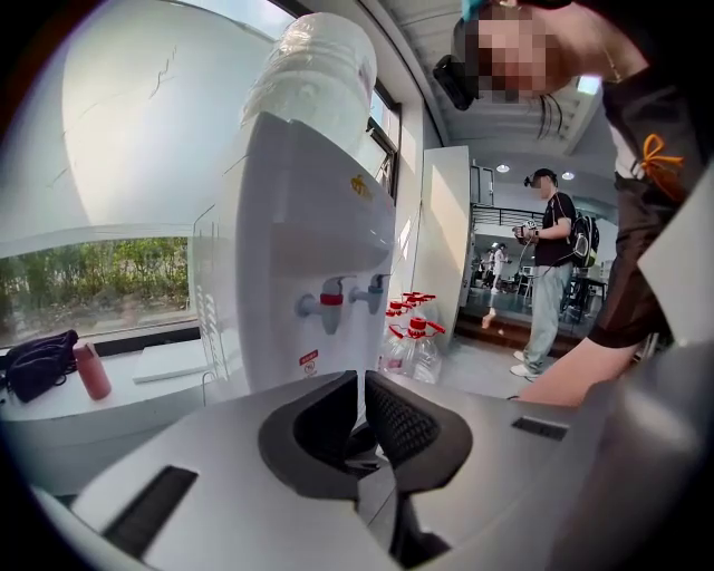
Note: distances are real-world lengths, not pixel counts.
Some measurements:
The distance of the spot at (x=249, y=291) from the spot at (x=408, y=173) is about 179.0 centimetres.
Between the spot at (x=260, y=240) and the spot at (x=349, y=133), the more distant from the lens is the spot at (x=349, y=133).
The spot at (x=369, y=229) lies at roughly 24.4 centimetres from the camera.
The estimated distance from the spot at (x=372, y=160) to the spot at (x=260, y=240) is 161.2 centimetres.
